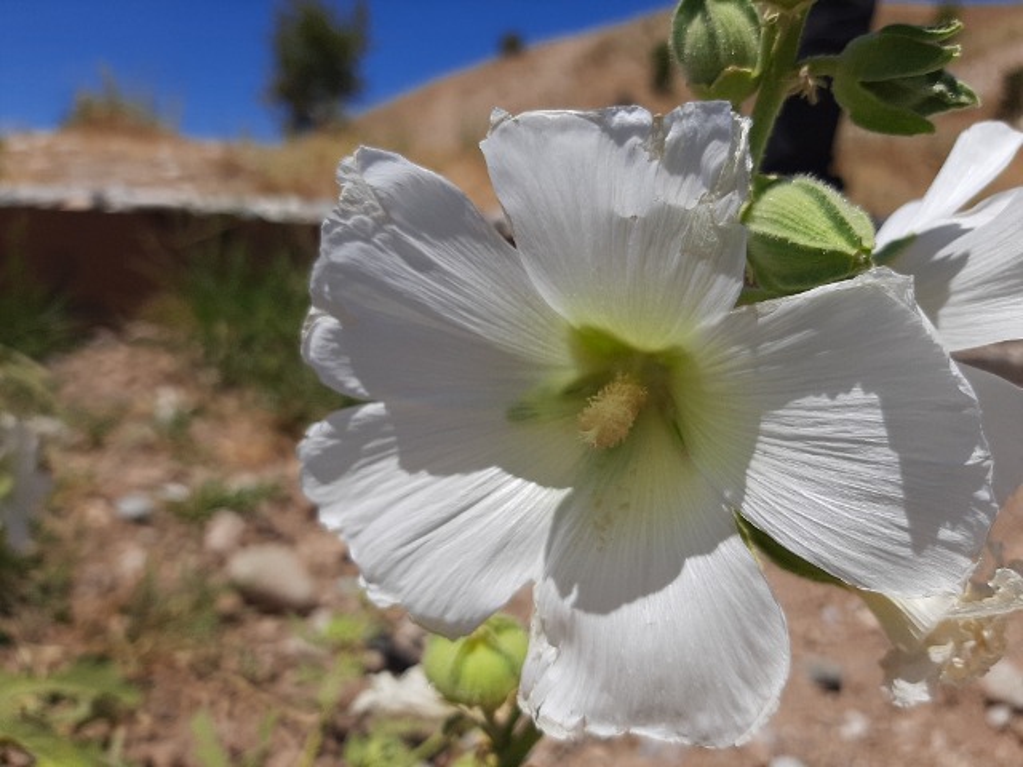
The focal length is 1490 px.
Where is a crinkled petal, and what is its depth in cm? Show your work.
Pixel: (844, 433)
Endpoints: (732, 315), (969, 571)
Apparent span = √((969 - 732)² + (571 - 315)²) = 349 px
Real span ≈ 4.2 cm
Depth = focal length · real span / apparent span = 1490 · 4.2 / 349 = 17.9 cm
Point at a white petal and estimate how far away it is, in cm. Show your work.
Pixel: (651, 611)
Endpoints: (638, 425), (667, 739)
Apparent span = √((667 - 638)² + (739 - 425)²) = 315 px
Real span ≈ 4.0 cm
Depth = focal length · real span / apparent span = 1490 · 4.0 / 315 = 18.9 cm
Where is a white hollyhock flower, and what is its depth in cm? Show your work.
Pixel: (622, 419)
Endpoints: (320, 256), (953, 592)
Apparent span = √((953 - 320)² + (592 - 256)²) = 717 px
Real span ≈ 9.1 cm
Depth = focal length · real span / apparent span = 1490 · 9.1 / 717 = 18.9 cm
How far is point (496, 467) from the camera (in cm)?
20.1
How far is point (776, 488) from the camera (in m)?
0.187
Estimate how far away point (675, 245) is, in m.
0.183
